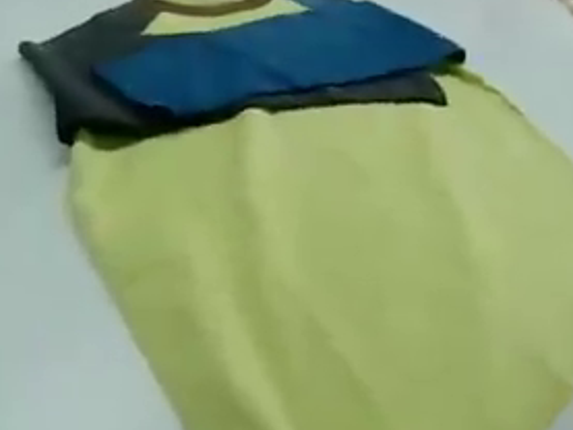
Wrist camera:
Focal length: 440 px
the spot at (538, 391) distance to camera (inches)	7
estimated depth of the spot at (104, 127) (inches)	9
camera-to-spot at (431, 143) distance (inches)	11
